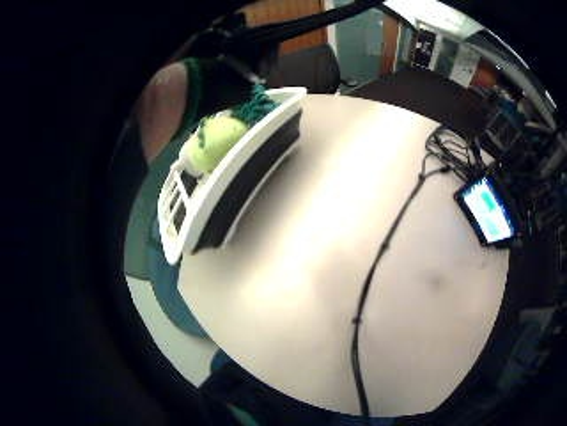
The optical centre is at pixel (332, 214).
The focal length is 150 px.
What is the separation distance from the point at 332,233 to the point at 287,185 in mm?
115

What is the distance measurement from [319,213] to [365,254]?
92mm

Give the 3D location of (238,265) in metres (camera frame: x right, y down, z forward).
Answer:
(-0.157, 0.084, 0.199)

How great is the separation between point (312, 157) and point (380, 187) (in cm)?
13.8

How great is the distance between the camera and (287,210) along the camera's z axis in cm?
22.8

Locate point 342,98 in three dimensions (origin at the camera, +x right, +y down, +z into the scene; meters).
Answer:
(0.033, -0.369, 0.363)

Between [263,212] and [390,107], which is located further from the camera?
[390,107]

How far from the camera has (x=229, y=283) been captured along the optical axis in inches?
7.49

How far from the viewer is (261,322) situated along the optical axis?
16.9 cm

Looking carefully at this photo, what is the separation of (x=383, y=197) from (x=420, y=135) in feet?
0.71

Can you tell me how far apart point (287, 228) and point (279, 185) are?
0.08 meters

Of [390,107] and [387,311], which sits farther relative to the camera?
[390,107]

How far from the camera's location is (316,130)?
11.83 inches

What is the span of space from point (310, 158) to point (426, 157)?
0.24m

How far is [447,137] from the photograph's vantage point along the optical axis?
0.28 m

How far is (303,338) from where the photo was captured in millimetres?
160

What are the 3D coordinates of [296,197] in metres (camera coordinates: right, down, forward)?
(-0.059, -0.028, 0.235)

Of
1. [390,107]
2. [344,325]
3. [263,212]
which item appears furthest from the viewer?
[390,107]

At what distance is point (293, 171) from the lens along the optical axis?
0.835 feet

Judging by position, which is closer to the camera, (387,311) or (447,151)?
(387,311)

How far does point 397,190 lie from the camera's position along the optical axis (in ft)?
0.76

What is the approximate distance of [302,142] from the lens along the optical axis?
0.28m

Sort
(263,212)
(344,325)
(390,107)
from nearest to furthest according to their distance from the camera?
(344,325) < (263,212) < (390,107)
